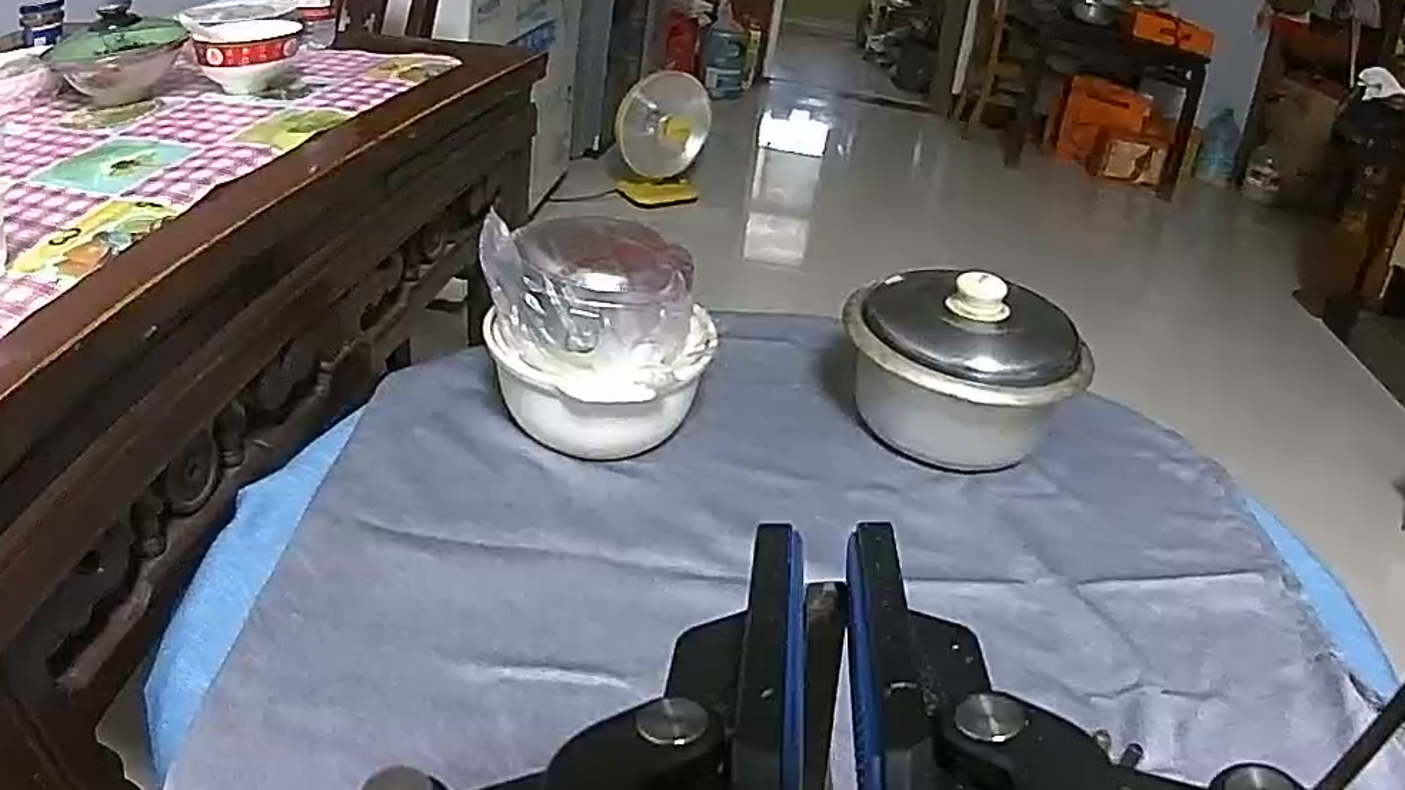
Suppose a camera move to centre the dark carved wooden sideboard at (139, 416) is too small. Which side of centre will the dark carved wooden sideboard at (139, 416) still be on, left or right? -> left
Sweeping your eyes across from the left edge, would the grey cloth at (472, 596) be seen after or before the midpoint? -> before
